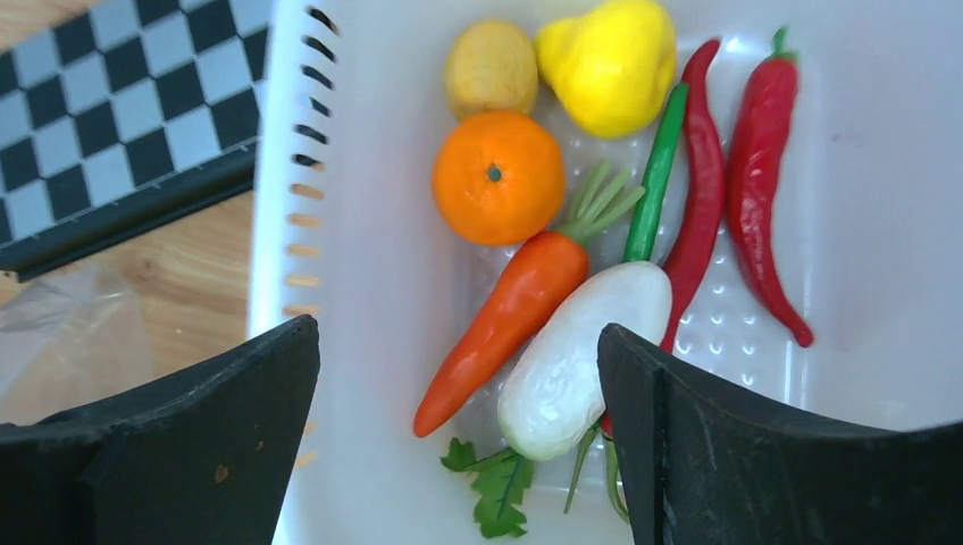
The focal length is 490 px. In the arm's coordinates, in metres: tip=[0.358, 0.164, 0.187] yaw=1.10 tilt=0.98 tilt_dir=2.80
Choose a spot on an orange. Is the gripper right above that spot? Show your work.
Orange: at (500, 167)
Where the gripper would land: (510, 321)
Gap right in the image ~ -0.001 m
Gap up in the image ~ 0.079 m
Image right, in the arm's axes = (cos(yaw), sin(yaw)) = (cos(1.10), sin(1.10)) = (0.454, 0.891)
Image up, in the arm's axes = (-sin(yaw), cos(yaw)) = (-0.891, 0.454)
Move = gap right * image right + gap up * image up = -0.001 * (0.454, 0.891) + 0.079 * (-0.891, 0.454) = (-0.071, 0.035) m
Goal = tip + move = (0.358, 0.164) + (-0.071, 0.035) = (0.287, 0.199) m
Distance to move = sqrt((-0.071)**2 + 0.035**2) = 0.079 m
Lined up (within 0.02 m)? 0.079 >= 0.02, so no
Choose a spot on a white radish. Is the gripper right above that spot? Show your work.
White radish: at (550, 400)
Where the gripper would land: (510, 321)
Gap right in the image ~ 0.022 m
Gap up in the image ~ -0.039 m
Image right, in the arm's axes = (cos(yaw), sin(yaw)) = (cos(1.10), sin(1.10)) = (0.454, 0.891)
Image up, in the arm's axes = (-sin(yaw), cos(yaw)) = (-0.891, 0.454)
Move = gap right * image right + gap up * image up = 0.022 * (0.454, 0.891) + (-0.039) * (-0.891, 0.454) = (0.045, 0.002) m
Goal = tip + move = (0.358, 0.164) + (0.045, 0.002) = (0.403, 0.166) m
Distance to move = sqrt(0.045**2 + 0.002**2) = 0.045 m
Lined up (within 0.02 m)? 0.045 >= 0.02, so no
